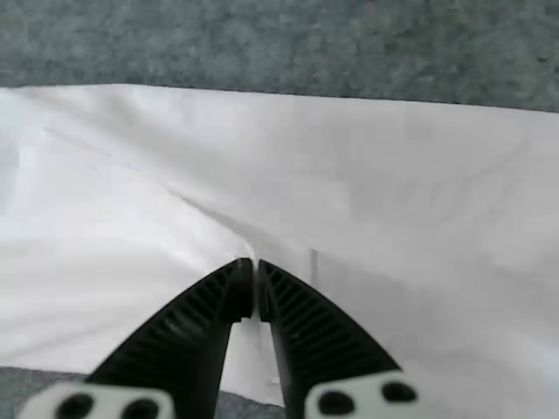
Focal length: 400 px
camera-to-white shirt at [367, 183] distance:
16.1 centimetres.
camera-to-surface at [265, 376] distance:
16.0 centimetres.
camera-to-surface at [205, 333] distance:
9.4 centimetres.
camera-to-surface at [430, 30] distance:
15.5 centimetres.
camera-to-surface at [376, 27] distance:
15.4 centimetres.
camera-to-surface at [324, 49] distance:
15.4 centimetres.
Distance (the surface at [465, 342], the white shirt at [367, 183]):
8.1 centimetres.
distance camera to the surface at [75, 369]:
15.9 centimetres.
